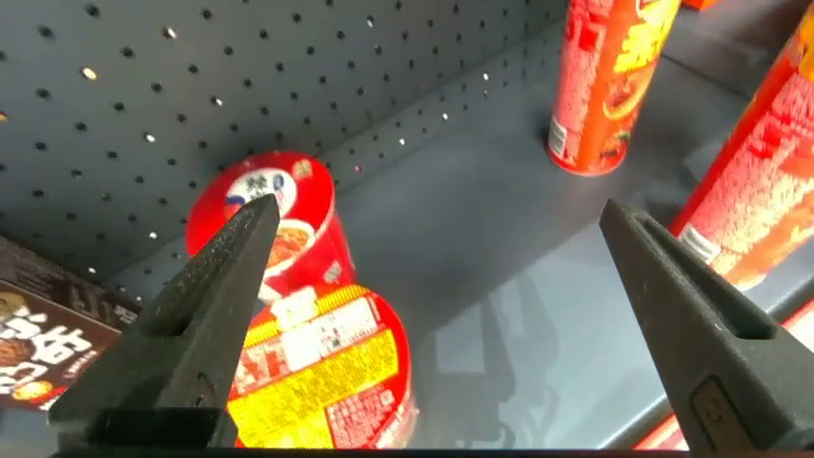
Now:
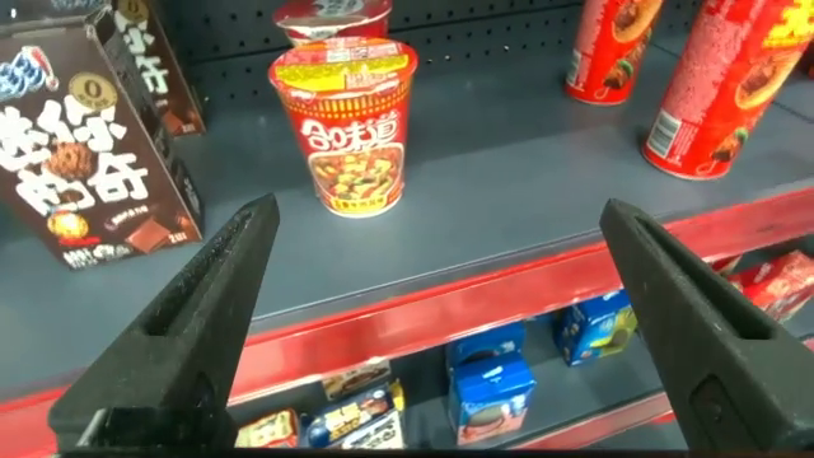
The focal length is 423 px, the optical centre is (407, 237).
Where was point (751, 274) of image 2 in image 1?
hidden
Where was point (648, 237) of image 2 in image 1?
on the gripper
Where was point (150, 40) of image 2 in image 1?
[40, 320]
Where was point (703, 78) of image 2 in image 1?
[749, 216]
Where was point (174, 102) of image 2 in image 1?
[103, 349]
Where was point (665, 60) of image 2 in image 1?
hidden
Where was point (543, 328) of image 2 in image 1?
hidden
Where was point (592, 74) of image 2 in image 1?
[583, 149]
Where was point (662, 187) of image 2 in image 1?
hidden
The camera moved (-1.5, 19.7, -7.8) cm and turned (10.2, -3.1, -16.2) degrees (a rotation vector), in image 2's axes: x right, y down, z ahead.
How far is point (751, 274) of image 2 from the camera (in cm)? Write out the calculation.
Same point in image 1: hidden, so can't triangulate
Depth ≈ 66.8 cm
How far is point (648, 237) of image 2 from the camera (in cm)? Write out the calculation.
Same point in image 1: it moves with the camera, so can't triangulate
Depth ≈ 10.4 cm
